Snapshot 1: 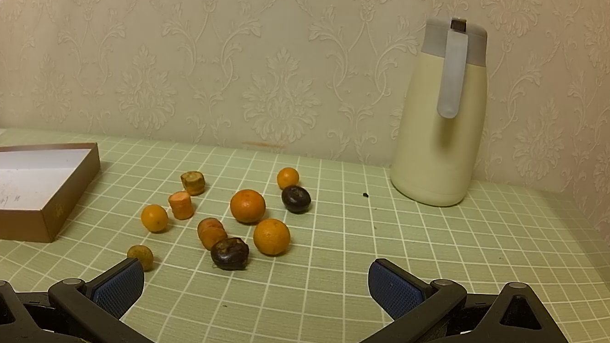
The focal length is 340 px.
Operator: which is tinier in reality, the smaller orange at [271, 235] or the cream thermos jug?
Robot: The smaller orange
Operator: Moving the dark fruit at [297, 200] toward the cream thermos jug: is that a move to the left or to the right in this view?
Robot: Right
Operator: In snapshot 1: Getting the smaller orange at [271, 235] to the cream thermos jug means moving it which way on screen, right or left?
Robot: Right
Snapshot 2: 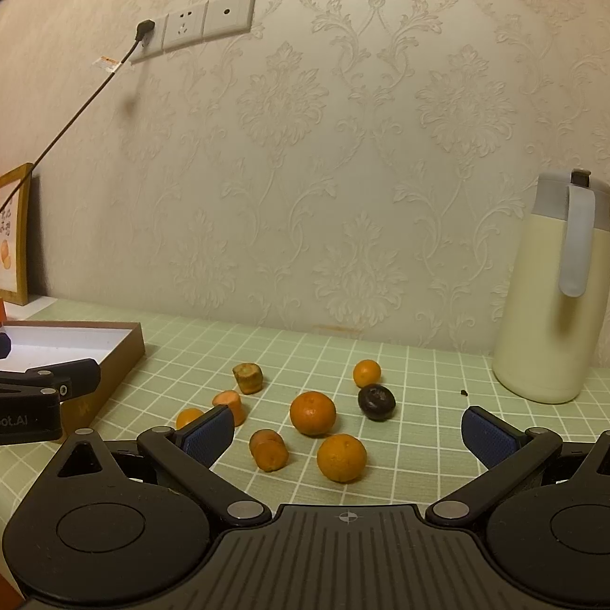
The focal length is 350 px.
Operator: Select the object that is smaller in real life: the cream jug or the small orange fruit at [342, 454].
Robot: The small orange fruit
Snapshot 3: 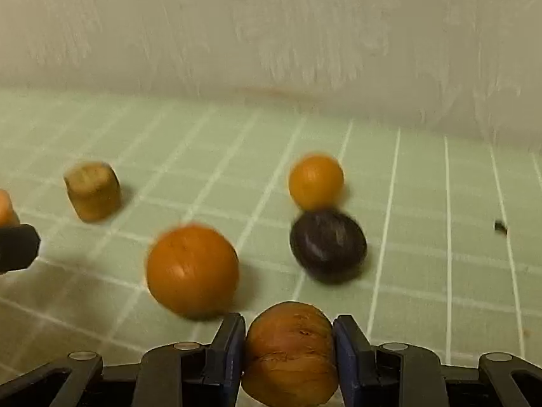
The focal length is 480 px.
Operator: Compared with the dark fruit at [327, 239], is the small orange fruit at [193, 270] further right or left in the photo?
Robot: Left
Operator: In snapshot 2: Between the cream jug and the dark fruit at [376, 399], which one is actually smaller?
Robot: The dark fruit
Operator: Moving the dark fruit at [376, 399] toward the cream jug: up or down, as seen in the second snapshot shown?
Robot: Up
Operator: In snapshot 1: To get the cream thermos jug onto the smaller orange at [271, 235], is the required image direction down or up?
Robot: Down
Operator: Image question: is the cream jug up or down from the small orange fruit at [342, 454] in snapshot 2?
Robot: Up
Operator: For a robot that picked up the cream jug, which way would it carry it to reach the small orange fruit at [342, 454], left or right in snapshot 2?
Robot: Left
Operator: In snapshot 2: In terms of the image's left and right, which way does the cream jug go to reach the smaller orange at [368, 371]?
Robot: Left
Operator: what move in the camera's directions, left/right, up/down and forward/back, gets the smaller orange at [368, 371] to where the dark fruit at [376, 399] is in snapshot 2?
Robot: Right by 6 millimetres, down by 22 millimetres, back by 49 millimetres
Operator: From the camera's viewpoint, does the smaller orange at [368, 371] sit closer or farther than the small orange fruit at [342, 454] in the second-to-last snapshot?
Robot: Farther
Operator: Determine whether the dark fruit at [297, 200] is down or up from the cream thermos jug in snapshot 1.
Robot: Down
